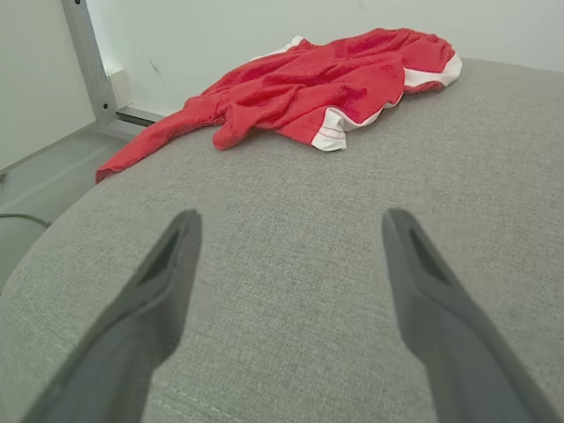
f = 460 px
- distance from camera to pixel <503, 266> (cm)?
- roughly 24.7 centimeters
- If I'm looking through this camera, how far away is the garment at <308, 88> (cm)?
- roughly 38.1 centimeters
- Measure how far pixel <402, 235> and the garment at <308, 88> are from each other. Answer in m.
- roughly 0.302 meters
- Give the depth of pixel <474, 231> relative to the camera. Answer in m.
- roughly 0.269 meters
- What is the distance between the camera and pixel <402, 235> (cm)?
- roughly 9.9 centimeters
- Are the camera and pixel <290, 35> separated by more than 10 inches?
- yep
